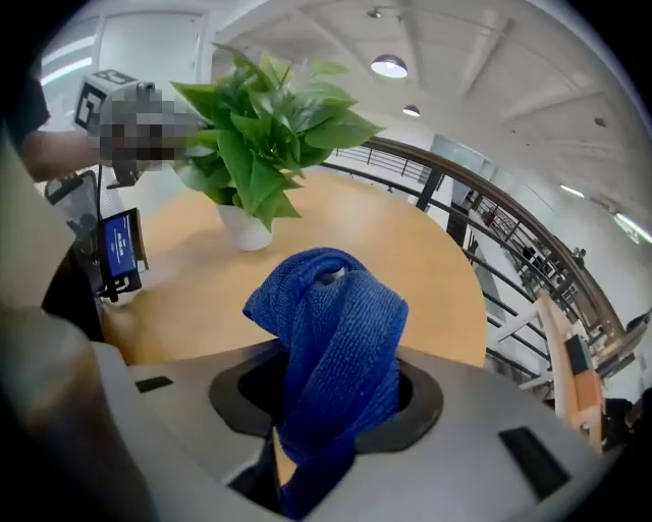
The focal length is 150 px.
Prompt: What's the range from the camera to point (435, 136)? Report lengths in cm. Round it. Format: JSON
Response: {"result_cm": 390}

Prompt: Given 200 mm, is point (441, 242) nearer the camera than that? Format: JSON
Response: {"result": false}

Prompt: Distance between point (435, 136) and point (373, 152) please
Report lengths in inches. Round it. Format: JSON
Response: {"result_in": 95}

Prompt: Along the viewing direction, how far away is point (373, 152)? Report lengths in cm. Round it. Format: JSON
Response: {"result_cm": 509}

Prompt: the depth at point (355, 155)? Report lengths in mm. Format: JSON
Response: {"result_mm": 5493}

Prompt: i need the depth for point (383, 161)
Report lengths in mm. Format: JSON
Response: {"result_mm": 5149}

